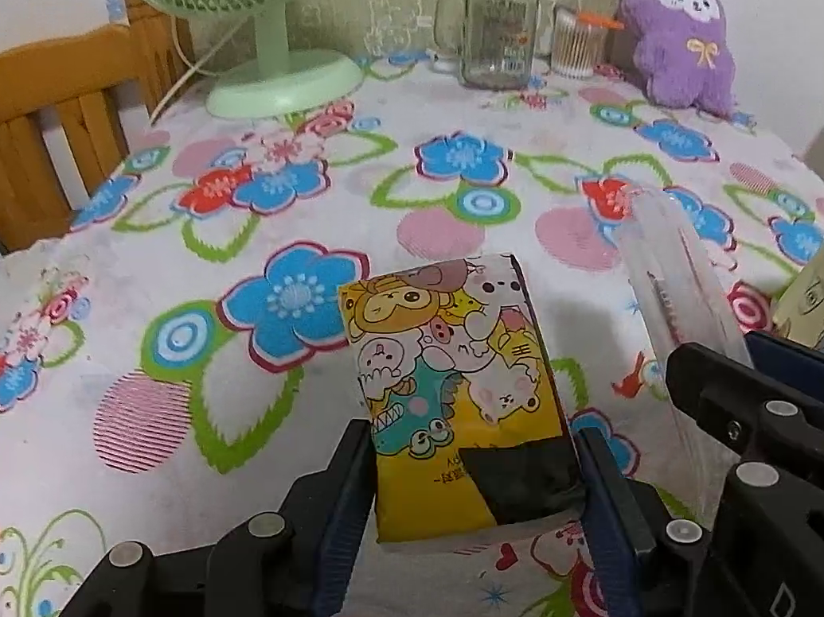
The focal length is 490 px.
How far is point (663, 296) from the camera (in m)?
0.144
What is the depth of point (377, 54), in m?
0.560
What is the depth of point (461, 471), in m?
0.099
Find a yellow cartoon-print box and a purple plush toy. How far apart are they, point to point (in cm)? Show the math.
Yellow cartoon-print box: at (472, 446), depth ~ 10.3 cm
Purple plush toy: at (671, 8), depth ~ 45.5 cm
Gap across the image ~ 44.2 cm
Depth gap = 45.5 - 10.3 = 35.2 cm
Straight-line distance = sqrt(gap across the image**2 + depth gap**2) = sqrt(44.2**2 + 35.2**2) = 56.5 cm
